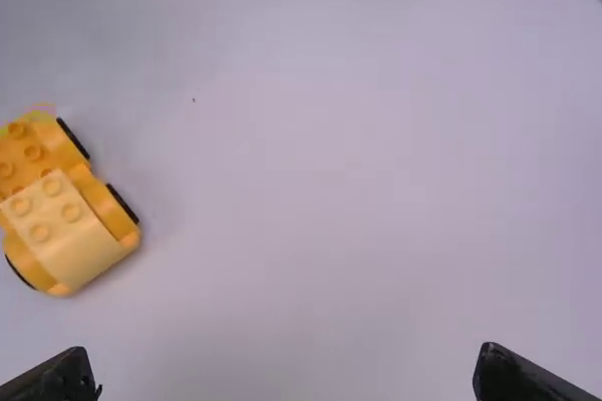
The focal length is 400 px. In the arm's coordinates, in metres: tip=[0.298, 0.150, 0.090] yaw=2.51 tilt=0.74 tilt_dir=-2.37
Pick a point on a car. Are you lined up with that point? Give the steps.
Car: at (27, 177)
Where the gripper would land, going straight down: (251, 349)
Offset right in the image ≈ -0.120 m
Offset up in the image ≈ 0.086 m
Image right, in the arm's axes = (cos(yaw), sin(yaw)) = (cos(2.51), sin(2.51)) = (-0.807, 0.590)
Image up, in the arm's axes = (-sin(yaw), cos(yaw)) = (-0.590, -0.807)
Move = offset right × image right + offset up × image up = -0.120 × (-0.807, 0.590) + 0.086 × (-0.590, -0.807) = (0.046, -0.140) m
Target = tip + move = (0.298, 0.150) + (0.046, -0.140) = (0.344, 0.010) m
Length of the move = √(0.046² + (-0.140)²) = 0.147 m
Lined up (within 0.02 m)? 0.147 ≥ 0.02, so no
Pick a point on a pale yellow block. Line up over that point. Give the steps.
Pale yellow block: at (50, 216)
Where the gripper would land, going straight down: (251, 349)
Offset right in the image ≈ -0.098 m
Offset up in the image ≈ 0.061 m
Image right, in the arm's axes = (cos(yaw), sin(yaw)) = (cos(2.51), sin(2.51)) = (-0.807, 0.590)
Image up, in the arm's axes = (-sin(yaw), cos(yaw)) = (-0.590, -0.807)
Move = offset right × image right + offset up × image up = -0.098 × (-0.807, 0.590) + 0.061 × (-0.590, -0.807) = (0.043, -0.107) m
Target = tip + move = (0.298, 0.150) + (0.043, -0.107) = (0.341, 0.043) m
Length of the move = √(0.043² + (-0.107)²) = 0.115 m
Lined up before moving (within 0.02 m)? 0.115 ≥ 0.02, so no
